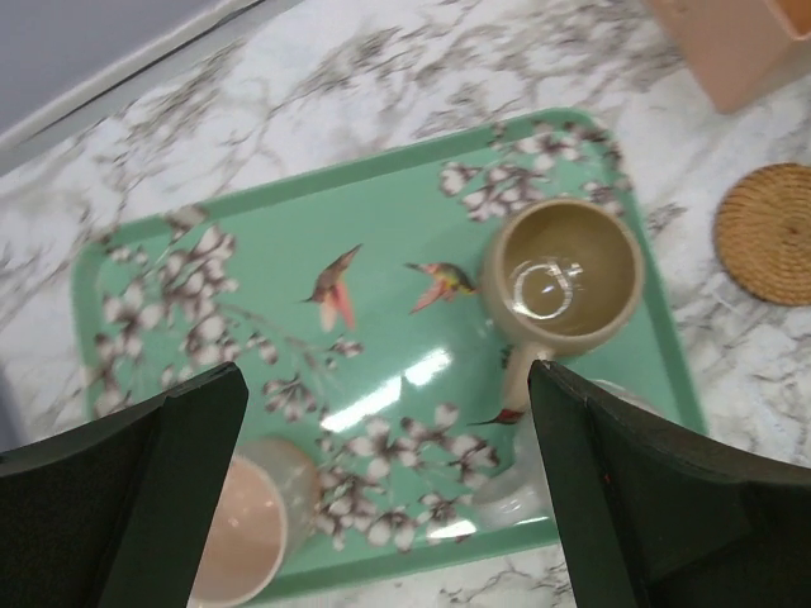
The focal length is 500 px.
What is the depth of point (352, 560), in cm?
36.3
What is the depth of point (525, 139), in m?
0.39
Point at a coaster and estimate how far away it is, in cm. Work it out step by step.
Position in the image: (764, 214)
Opposite edges: (762, 169), (762, 298)
Size in the image = 298 − 169 = 129 px
True size ≈ 9.8 cm
Distance from the camera = focal length × true size / size in the image = 500 × 9.8 / 129 = 38.0 cm
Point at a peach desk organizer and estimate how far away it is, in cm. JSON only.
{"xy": [744, 47], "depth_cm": 33.3}
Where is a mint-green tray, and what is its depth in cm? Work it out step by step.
Position in the image: (285, 278)
Opposite edges: (329, 169), (436, 566)
Size in the image = √((436 − 329)² + (566 − 169)²) = 411 px
True size ≈ 30.9 cm
Distance from the camera = focal length × true size / size in the image = 500 × 30.9 / 411 = 37.6 cm
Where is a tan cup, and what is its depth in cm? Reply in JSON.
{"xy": [564, 269], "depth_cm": 36.2}
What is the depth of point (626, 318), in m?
0.28
